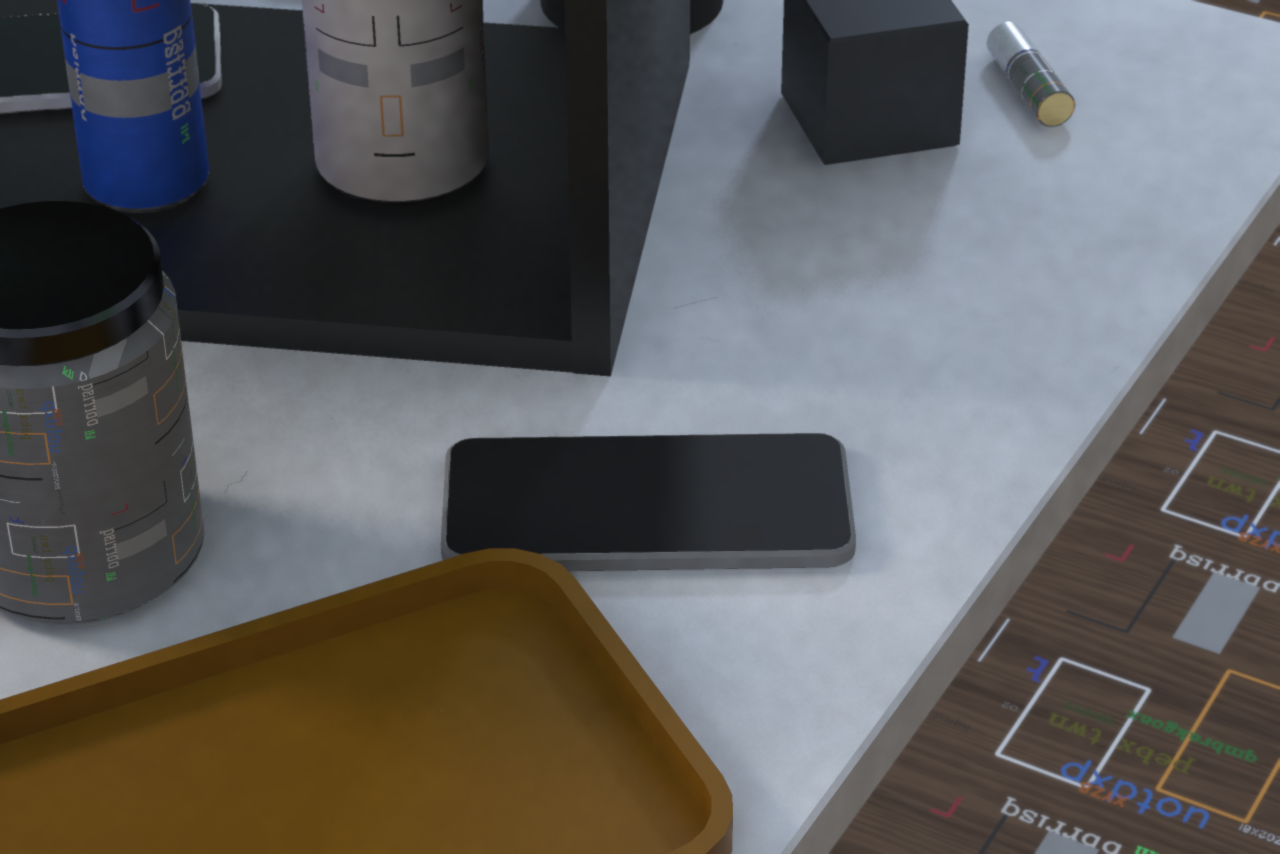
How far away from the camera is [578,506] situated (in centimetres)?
106.4

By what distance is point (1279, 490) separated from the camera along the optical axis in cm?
253.4

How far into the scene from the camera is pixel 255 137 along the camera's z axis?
1257mm

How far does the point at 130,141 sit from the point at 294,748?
32.4 centimetres

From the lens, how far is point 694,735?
3.209 ft

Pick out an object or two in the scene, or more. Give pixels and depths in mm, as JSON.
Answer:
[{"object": "phone", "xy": [653, 500], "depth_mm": 1066}]

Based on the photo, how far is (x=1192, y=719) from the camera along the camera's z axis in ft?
7.549

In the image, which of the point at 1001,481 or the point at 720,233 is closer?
the point at 1001,481

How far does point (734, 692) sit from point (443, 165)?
1.019 ft

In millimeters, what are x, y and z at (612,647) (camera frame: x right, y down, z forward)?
(-9, 75, 990)

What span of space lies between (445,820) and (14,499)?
18.7cm

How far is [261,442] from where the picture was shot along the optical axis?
1109 mm

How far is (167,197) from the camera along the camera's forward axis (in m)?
1.203

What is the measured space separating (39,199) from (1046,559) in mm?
1394

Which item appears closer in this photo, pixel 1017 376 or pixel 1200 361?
pixel 1017 376

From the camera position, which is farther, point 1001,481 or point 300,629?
point 1001,481

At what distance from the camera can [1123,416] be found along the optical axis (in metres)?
1.142

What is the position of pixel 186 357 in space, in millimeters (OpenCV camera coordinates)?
(-181, -28, 1153)
